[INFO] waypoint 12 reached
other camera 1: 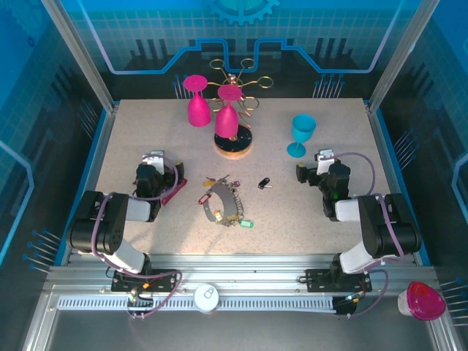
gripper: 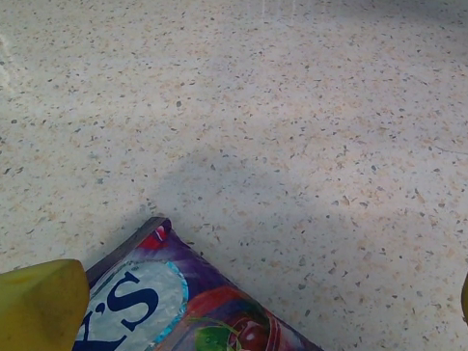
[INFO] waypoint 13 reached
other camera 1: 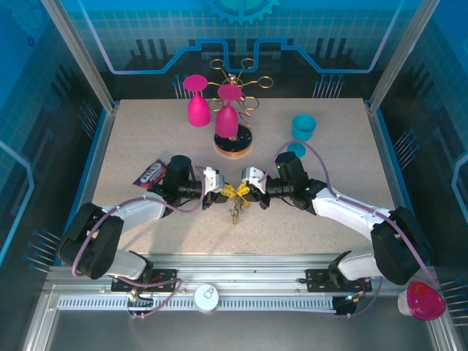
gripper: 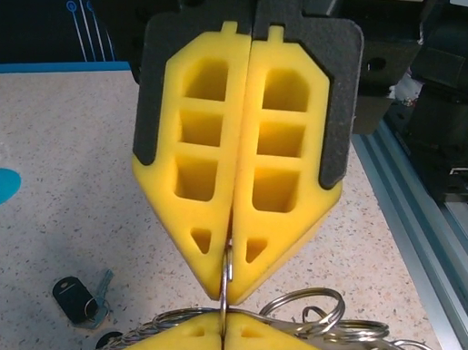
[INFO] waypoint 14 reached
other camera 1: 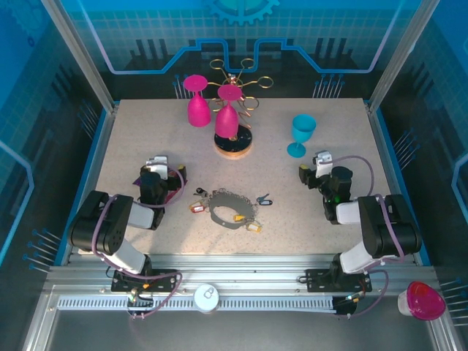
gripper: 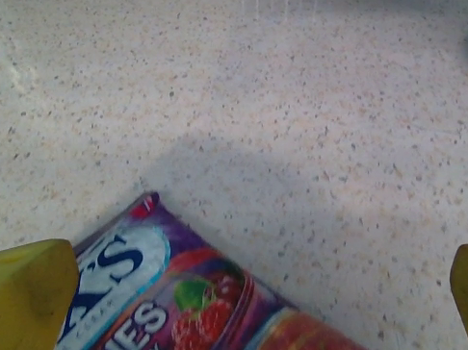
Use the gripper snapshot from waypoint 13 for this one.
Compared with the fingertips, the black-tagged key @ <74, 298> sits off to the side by 11.4cm left.
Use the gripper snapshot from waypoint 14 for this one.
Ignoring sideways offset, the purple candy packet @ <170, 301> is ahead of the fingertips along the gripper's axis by 2.0cm.
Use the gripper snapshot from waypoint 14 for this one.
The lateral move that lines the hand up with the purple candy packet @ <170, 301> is 3.2cm left.
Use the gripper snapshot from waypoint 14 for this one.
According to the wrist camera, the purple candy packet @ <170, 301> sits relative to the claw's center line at 4.0cm down.
